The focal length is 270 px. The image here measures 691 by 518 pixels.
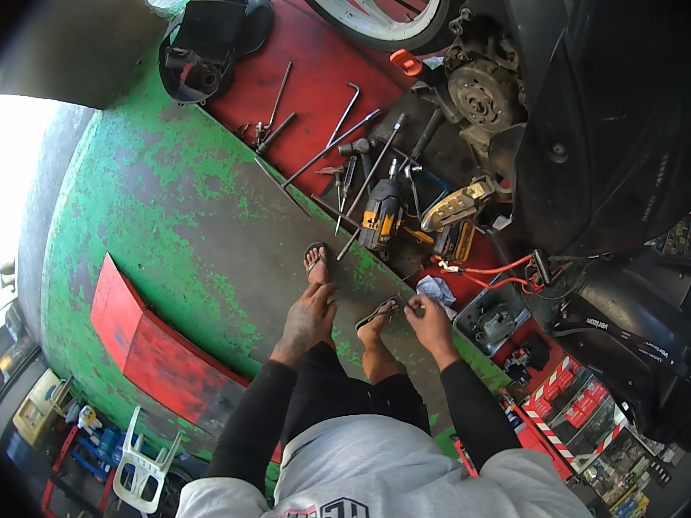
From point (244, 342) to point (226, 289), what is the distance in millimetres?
305

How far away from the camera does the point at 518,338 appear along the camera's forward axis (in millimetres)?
831

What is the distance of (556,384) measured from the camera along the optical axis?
1.291m

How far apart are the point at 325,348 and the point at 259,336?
72.1 centimetres

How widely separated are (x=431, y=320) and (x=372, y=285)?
2.452ft

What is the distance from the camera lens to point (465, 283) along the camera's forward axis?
77.2 cm

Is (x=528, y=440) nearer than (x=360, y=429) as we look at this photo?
No

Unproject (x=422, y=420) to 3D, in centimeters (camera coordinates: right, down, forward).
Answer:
(17.0, 37.1, 50.5)

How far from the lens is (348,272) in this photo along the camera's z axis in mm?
1228

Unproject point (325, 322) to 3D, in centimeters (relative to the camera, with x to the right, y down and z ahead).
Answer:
(-4.0, 12.1, 50.0)

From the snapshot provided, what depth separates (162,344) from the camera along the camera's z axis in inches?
40.89

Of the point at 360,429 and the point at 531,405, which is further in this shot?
the point at 531,405

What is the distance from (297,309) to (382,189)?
0.974 ft

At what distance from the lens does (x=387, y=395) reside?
56.1 centimetres

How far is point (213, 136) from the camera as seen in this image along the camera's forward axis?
0.971 m

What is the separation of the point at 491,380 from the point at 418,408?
4.749ft

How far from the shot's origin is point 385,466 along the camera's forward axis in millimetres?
263

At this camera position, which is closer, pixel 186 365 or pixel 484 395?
pixel 484 395

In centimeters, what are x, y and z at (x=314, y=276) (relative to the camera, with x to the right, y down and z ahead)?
(-13.5, 7.7, 115.7)

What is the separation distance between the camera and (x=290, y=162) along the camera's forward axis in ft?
1.924

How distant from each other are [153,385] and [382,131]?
1650 millimetres

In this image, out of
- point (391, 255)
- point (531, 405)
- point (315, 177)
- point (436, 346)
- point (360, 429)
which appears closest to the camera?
point (360, 429)

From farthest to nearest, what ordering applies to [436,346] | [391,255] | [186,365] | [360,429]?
[186,365]
[391,255]
[436,346]
[360,429]
